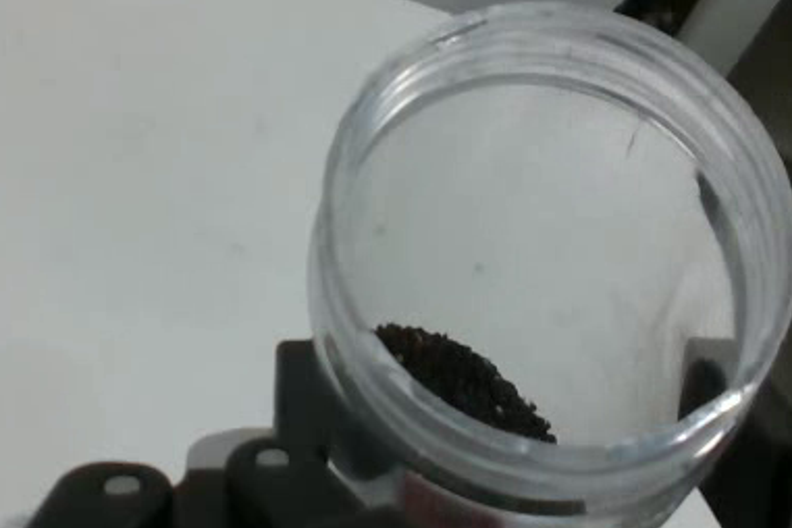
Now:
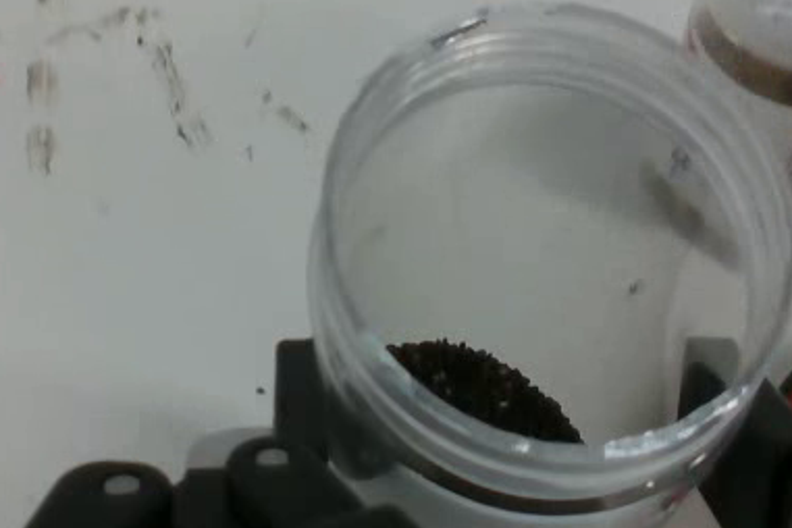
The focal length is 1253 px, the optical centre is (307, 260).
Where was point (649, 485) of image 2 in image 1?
moved
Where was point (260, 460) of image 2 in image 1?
on the gripper
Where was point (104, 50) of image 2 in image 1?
out of view
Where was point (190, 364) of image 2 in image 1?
out of view
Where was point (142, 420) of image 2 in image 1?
out of view
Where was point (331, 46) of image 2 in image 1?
out of view
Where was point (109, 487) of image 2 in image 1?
on the gripper
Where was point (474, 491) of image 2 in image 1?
moved
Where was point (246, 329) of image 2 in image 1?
out of view
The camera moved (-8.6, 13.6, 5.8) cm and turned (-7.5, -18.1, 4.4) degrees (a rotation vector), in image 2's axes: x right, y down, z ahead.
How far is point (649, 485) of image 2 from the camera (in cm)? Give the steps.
Match in image 1: it moved, so can't triangulate
Estimated depth ≈ 16.1 cm
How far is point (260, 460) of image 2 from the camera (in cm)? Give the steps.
Match in image 1: it moves with the camera, so can't triangulate
Estimated depth ≈ 14.7 cm
